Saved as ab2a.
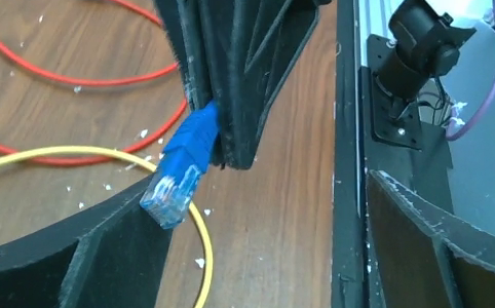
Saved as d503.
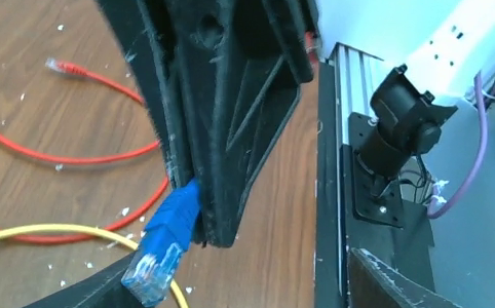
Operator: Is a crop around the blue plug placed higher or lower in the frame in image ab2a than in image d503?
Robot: Higher.
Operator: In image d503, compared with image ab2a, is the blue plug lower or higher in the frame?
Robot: Lower.
